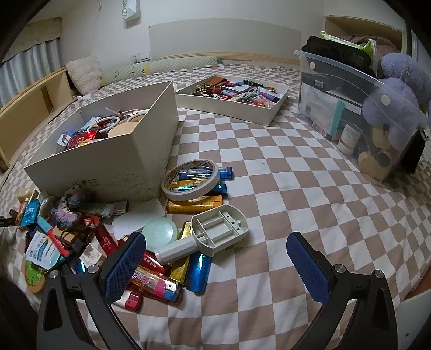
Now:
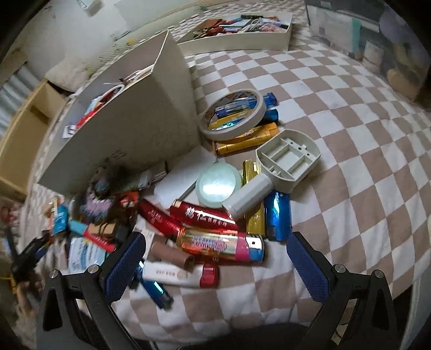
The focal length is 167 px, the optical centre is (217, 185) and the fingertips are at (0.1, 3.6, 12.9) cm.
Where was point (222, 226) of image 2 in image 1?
[152, 266]
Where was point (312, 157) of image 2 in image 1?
[240, 231]
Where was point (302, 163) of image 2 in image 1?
[229, 235]
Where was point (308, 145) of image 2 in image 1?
[241, 221]
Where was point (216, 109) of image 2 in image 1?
[180, 171]
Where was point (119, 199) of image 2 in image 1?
[84, 217]
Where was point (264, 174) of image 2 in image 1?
[192, 237]
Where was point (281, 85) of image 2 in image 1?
[244, 161]
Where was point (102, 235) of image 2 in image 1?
[62, 240]
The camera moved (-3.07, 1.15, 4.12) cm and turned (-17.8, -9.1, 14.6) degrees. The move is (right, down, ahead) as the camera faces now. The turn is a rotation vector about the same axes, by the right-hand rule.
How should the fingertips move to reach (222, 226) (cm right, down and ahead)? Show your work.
Same point in image 1: (152, 266)
Lens distortion: too large to triangulate
Depth: about 14.9 cm
Right of the camera: about 0.5 cm
Down from the camera: about 3.8 cm
Offset = (right, down, depth) - fingertips = (0.5, 3.8, 14.9) - (0.1, 3.6, 12.9) = (0.4, 0.2, 2.0) cm
Between the fingers? no
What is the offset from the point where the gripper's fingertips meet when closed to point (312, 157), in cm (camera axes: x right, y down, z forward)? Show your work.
Same point in image 1: (240, 231)
Lens distortion: too large to triangulate
Depth: about 14.1 cm
Right of the camera: about 9.2 cm
Down from the camera: about -2.7 cm
Offset = (right, down, depth) - fingertips = (9.2, -2.7, 14.1) - (0.1, 3.6, 12.9) = (9.1, -6.3, 1.2) cm
Between the fingers? no
